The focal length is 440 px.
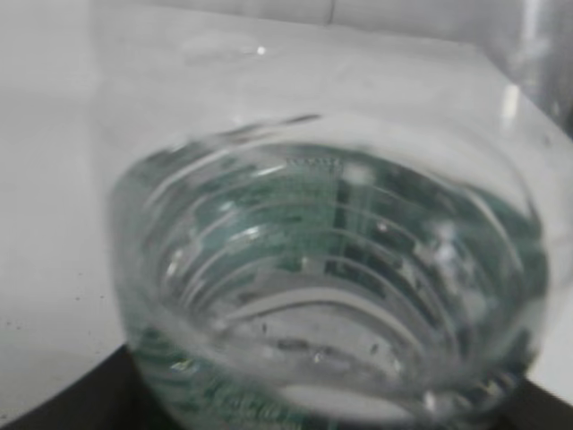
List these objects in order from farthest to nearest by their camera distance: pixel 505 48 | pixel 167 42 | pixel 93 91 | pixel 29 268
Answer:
pixel 505 48 > pixel 167 42 > pixel 93 91 > pixel 29 268

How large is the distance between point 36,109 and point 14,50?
126 mm

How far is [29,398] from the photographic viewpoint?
5.13 inches

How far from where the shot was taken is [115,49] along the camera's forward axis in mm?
408

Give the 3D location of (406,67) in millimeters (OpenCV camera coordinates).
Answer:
(131, -145, 484)

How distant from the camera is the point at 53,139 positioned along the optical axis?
25.7cm

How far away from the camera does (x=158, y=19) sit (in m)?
0.513

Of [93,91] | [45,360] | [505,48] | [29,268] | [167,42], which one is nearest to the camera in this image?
[45,360]

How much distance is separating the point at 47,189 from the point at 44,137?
5.6 centimetres

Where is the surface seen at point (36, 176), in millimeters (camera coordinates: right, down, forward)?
(-126, -12, 224)

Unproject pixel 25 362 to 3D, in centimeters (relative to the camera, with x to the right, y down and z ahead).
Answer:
(-8.2, 5.1, 14.0)

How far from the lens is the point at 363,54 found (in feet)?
1.662

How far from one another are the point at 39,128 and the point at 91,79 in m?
0.089

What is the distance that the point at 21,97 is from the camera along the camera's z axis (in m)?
0.297

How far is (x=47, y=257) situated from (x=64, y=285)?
0.018m

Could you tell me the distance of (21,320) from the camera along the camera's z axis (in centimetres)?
15.3

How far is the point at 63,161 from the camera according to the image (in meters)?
0.238

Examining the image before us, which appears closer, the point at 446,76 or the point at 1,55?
the point at 1,55

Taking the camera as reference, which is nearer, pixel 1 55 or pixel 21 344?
pixel 21 344

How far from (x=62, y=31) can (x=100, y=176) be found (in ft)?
0.894

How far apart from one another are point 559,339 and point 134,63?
1.190 feet

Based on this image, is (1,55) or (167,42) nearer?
(1,55)

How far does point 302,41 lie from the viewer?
51.8cm
